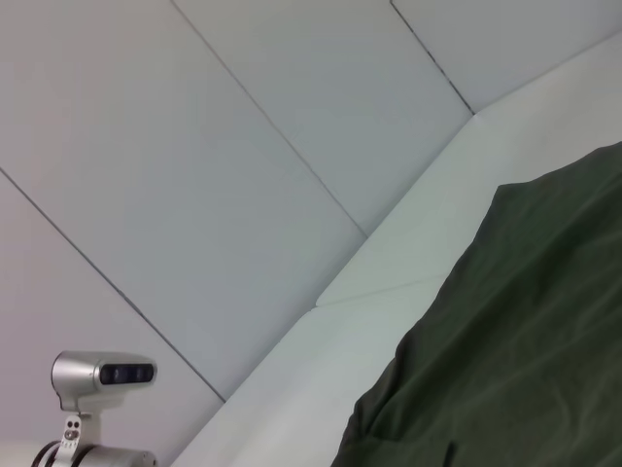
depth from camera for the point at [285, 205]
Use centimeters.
100.7 cm
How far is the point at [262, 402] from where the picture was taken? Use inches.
30.3 in
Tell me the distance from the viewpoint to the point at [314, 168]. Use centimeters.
104.6 cm
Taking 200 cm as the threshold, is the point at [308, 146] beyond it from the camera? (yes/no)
no
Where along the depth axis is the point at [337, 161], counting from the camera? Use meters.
1.071 m
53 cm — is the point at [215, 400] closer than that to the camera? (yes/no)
no
